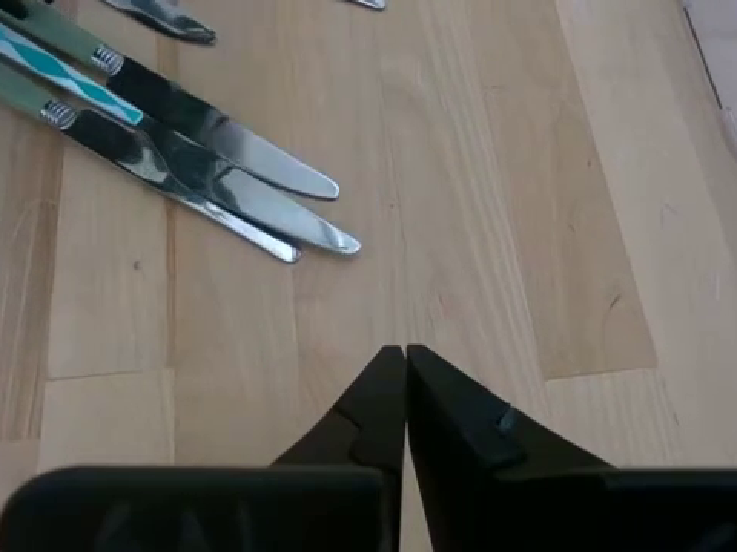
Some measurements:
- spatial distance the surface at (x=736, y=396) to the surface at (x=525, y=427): 174 millimeters.
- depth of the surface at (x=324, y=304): 193 millimeters.
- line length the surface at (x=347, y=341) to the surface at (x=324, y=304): 17 millimeters.
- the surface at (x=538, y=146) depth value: 223 millimeters.
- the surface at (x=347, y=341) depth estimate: 189 millimeters.
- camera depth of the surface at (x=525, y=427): 68 millimeters.
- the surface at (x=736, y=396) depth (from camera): 192 millimeters.
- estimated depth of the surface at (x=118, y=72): 216 millimeters.
